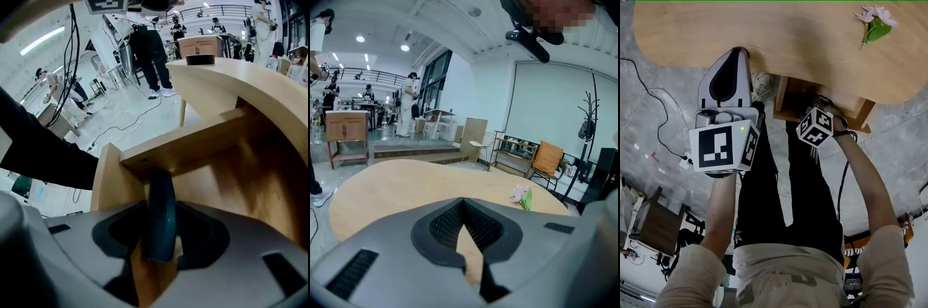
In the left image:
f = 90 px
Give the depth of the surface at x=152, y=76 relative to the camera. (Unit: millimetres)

approximately 1135 millimetres

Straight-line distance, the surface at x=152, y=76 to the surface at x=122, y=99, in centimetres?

approximately 87.6 centimetres

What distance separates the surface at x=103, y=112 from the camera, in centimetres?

approximately 157.7 centimetres

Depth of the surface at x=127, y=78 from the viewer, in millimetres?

approximately 2630 millimetres

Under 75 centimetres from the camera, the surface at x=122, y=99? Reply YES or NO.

NO

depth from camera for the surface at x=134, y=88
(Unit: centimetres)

approximately 203.3 centimetres

